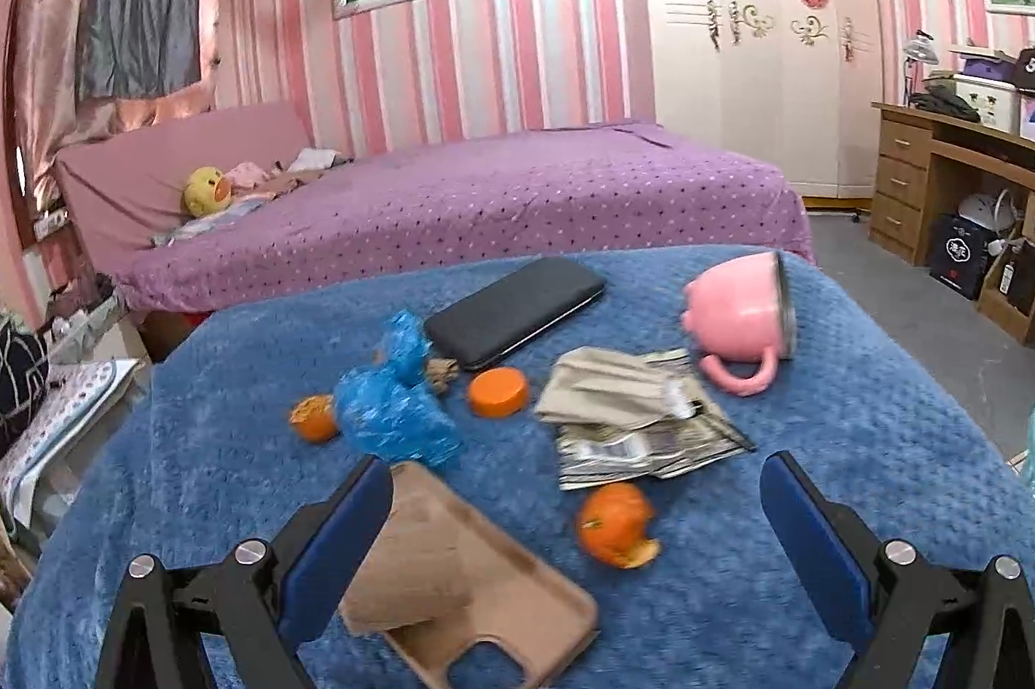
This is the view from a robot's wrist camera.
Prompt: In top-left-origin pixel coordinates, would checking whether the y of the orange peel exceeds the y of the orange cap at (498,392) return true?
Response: Yes.

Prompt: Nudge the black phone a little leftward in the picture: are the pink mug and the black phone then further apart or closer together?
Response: Further apart.

